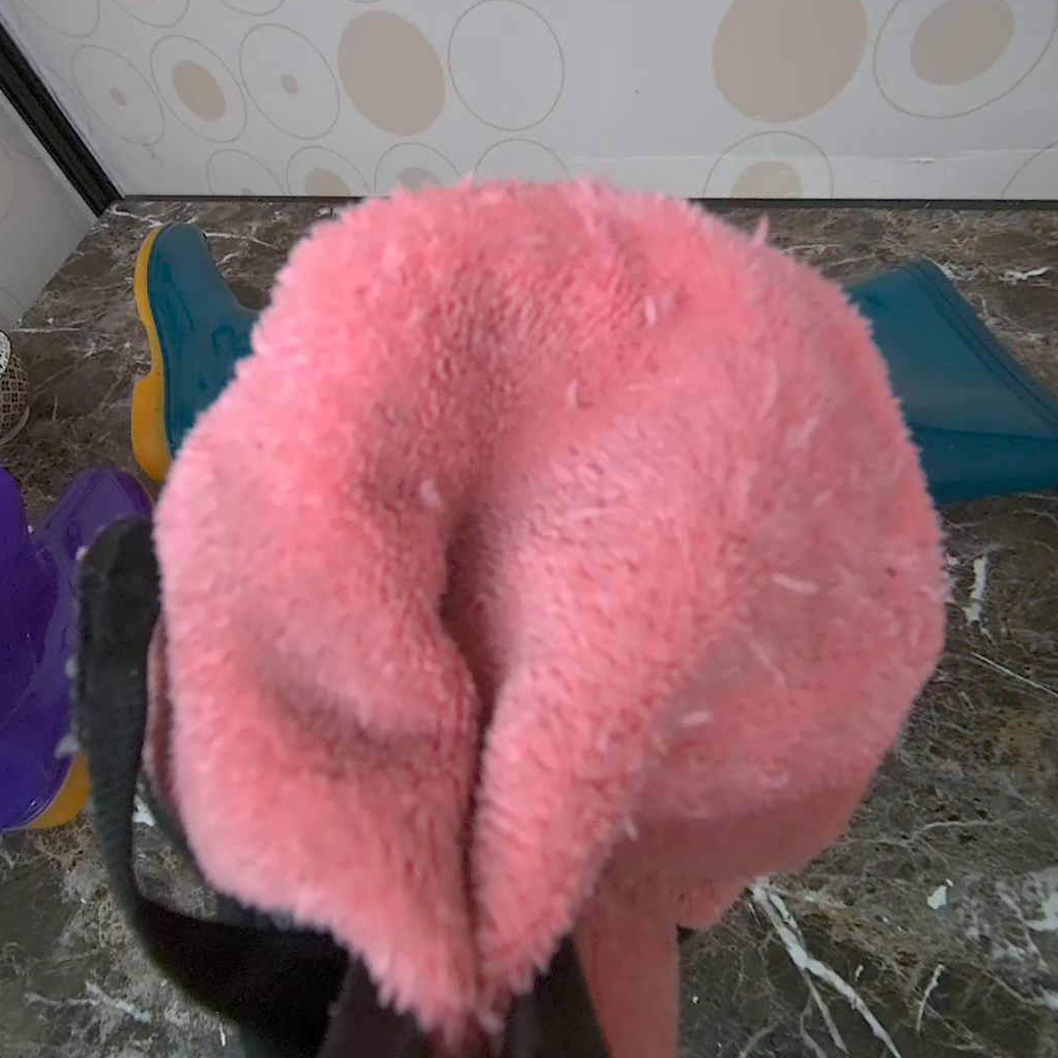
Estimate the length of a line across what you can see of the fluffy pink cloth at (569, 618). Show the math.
Actual size ≈ 8.9 cm
Endpoints: (208, 412), (864, 787)
Size in pixels = √((864 - 208)² + (787 - 412)²) = 756 px
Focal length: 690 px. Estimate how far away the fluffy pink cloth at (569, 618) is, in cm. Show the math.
Distance from the camera = focal length · actual size / size in pixels = 690 · 8.9 / 756 = 8.1 cm
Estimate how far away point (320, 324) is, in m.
0.073
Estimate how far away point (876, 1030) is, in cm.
29.7
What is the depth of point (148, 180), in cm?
83.5
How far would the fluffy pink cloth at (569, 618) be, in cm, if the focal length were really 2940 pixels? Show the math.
Distance from the camera = focal length · actual size / size in pixels = 2940 · 8.9 / 756 = 34.6 cm
